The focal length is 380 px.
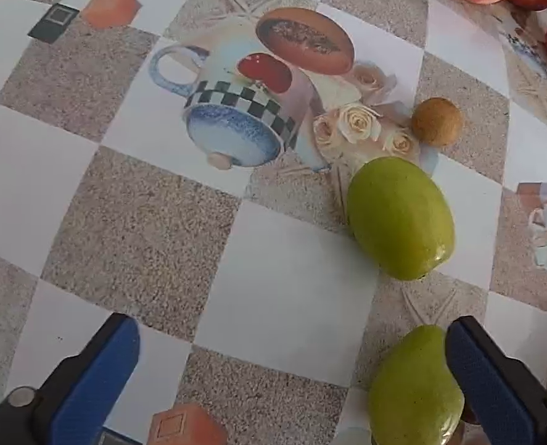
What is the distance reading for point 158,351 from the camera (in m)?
0.13

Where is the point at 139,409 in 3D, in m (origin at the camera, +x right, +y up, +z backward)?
(-0.050, -0.069, -0.122)

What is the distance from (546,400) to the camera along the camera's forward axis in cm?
6.3

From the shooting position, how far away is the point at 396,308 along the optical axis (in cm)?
15.5

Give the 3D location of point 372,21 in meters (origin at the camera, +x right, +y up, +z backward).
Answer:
(0.055, 0.113, -0.187)

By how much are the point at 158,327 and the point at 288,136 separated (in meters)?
0.10

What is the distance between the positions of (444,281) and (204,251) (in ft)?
0.36

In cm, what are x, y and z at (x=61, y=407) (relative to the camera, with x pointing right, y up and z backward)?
(-4.6, -4.0, -6.6)

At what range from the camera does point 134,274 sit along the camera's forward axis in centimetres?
13.5

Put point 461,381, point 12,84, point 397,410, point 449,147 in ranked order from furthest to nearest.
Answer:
point 449,147 → point 12,84 → point 397,410 → point 461,381

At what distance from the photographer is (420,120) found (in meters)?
0.16

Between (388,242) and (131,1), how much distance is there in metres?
0.17

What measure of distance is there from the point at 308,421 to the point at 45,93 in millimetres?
180

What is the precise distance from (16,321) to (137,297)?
0.05 m

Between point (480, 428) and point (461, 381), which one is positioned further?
point (480, 428)

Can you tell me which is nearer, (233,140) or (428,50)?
(233,140)

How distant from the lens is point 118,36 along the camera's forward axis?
155mm

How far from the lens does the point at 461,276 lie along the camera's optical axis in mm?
165

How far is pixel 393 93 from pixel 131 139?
12.8 cm

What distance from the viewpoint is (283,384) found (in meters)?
0.14

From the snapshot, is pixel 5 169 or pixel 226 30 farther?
pixel 226 30

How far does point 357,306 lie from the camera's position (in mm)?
151

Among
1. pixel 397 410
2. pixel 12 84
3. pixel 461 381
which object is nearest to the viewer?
pixel 461 381
